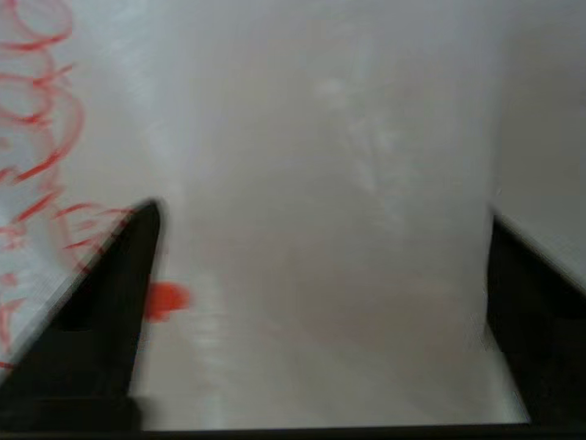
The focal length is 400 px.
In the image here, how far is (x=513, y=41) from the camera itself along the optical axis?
0.131 metres

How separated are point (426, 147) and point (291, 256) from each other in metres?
0.078

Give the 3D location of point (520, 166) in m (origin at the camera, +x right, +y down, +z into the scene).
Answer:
(0.080, -0.019, 0.146)

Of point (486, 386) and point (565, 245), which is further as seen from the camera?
point (486, 386)

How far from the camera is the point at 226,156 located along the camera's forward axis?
0.596ft

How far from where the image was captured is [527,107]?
0.138m

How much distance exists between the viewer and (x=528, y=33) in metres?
0.129

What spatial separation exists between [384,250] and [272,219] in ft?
0.172

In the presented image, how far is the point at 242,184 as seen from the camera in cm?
18.5

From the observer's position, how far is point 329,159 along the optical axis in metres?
0.167

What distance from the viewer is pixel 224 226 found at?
0.638 feet

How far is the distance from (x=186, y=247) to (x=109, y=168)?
0.056 meters

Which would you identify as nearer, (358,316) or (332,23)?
(332,23)

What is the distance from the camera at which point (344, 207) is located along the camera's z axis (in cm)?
17.5

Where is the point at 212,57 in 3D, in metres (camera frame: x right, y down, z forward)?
(-0.034, -0.068, 0.166)

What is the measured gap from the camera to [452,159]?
0.498 feet

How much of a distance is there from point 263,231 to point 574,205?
12.2 cm

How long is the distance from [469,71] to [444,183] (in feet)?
0.132

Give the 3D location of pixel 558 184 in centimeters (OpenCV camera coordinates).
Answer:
(9.2, -1.2, 14.5)

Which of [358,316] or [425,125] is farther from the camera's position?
[358,316]
